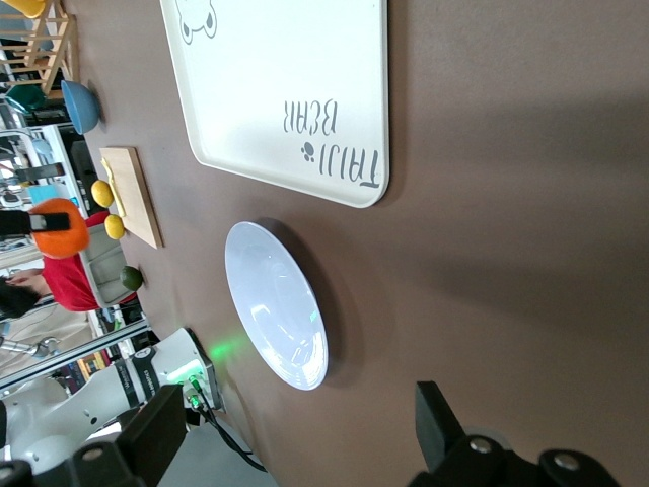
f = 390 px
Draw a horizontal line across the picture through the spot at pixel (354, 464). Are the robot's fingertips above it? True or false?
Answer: True.
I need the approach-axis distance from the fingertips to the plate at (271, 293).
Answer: Approximately 35.6 cm.
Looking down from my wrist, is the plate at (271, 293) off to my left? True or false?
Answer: True
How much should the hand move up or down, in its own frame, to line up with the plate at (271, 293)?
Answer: Down 4.6 cm.
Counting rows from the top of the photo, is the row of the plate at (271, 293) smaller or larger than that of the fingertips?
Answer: Smaller.
